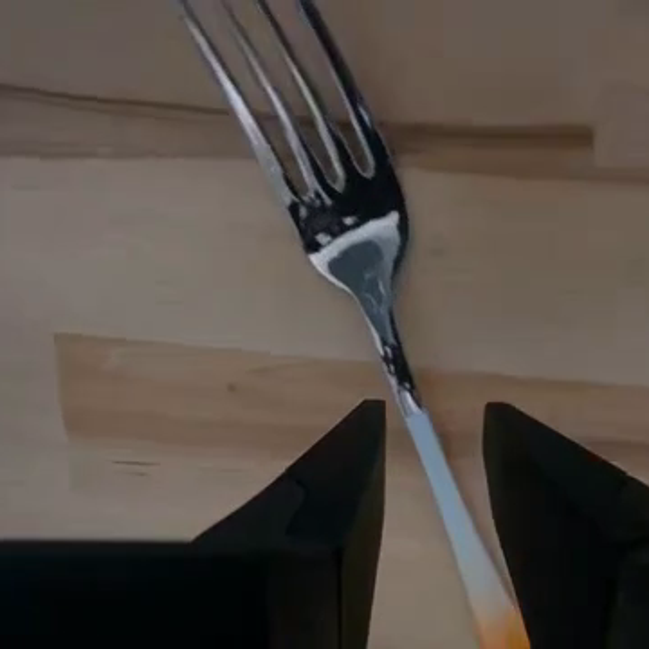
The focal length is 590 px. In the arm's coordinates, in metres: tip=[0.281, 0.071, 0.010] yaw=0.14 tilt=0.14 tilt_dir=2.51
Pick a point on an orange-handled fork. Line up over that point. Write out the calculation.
Orange-handled fork: at (357, 253)
Where the gripper would land: (445, 382)
Gap right in the picture ≈ -0.020 m
Gap up in the picture ≈ 0.030 m
Picture right, in the arm's axes = (cos(yaw), sin(yaw)) = (cos(0.14), sin(0.14)) = (0.990, 0.140)
Picture up, in the arm's axes = (-sin(yaw), cos(yaw)) = (-0.140, 0.990)
Move = gap right × picture right + gap up × picture up = -0.020 × (0.990, 0.140) + 0.030 × (-0.140, 0.990) = (-0.024, 0.027) m
New position = tip + move = (0.281, 0.071) + (-0.024, 0.027) = (0.257, 0.098) m
Distance to move = √((-0.024)² + 0.027²) = 0.036 m
Lined up before the move (within 0.02 m)? 0.036 ≥ 0.02, so no
